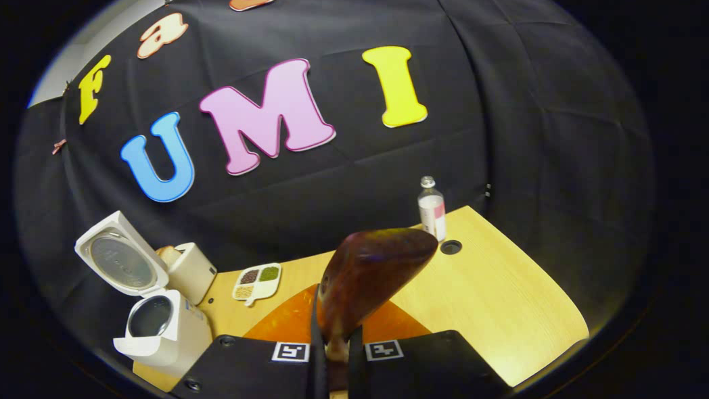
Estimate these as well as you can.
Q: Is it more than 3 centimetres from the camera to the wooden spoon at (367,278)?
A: yes
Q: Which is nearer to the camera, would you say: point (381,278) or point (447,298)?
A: point (381,278)
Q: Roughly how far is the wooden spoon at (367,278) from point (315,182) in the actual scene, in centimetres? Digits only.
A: 61.6
